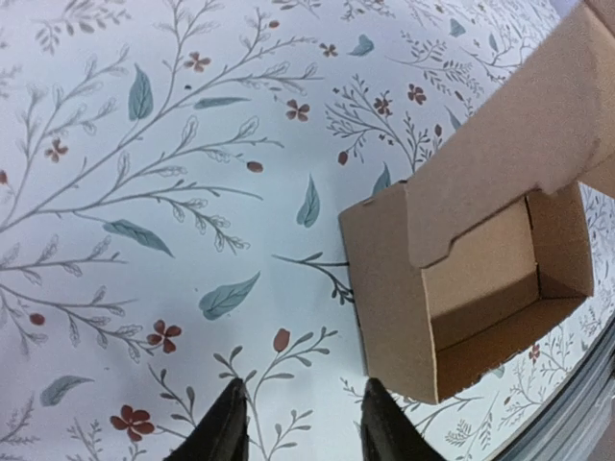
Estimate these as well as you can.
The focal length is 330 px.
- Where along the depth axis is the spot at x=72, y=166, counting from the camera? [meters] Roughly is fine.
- Roughly 0.13 meters.
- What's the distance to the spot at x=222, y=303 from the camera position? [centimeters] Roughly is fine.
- Somewhere near 14 centimeters.
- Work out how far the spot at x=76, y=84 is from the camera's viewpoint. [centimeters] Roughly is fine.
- I'd say 13 centimeters.
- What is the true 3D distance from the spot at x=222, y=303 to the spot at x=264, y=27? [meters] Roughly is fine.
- Straight line: 0.16 meters.
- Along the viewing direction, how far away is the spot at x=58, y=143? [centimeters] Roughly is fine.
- About 13 centimeters from the camera.
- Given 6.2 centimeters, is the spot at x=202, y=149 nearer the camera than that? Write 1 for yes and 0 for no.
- 0
